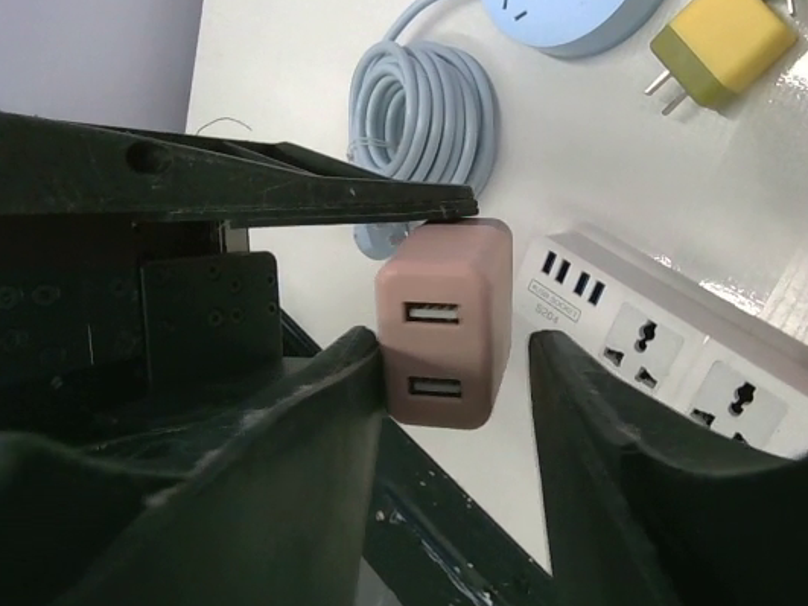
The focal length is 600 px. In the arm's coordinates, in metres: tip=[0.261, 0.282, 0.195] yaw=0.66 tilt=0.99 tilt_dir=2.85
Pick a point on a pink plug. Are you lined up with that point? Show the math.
Pink plug: pixel (445, 285)
Where the gripper would land if lowered vertically: (713, 267)
Offset right in the picture ≈ 0.015 m, after correcting for the viewing angle (in raw pixels, the point is left of the landing spot)
Offset up in the picture ≈ 0.016 m, after correcting for the viewing angle (in raw pixels, the point is below the landing spot)
Picture right, in the arm's axes = (cos(yaw), sin(yaw)) = (cos(0.66), sin(0.66)) = (0.790, 0.613)
Picture up, in the arm's axes = (-sin(yaw), cos(yaw)) = (-0.613, 0.790)
Move = offset right × picture right + offset up × picture up = 0.015 × (0.790, 0.613) + 0.016 × (-0.613, 0.790) = (0.002, 0.022) m
Target = tip + move = (0.261, 0.282) + (0.002, 0.022) = (0.263, 0.304) m
Distance to move = √(0.002² + 0.022²) = 0.022 m
Lined up (within 0.02 m)? 0.022 ≥ 0.02, so no
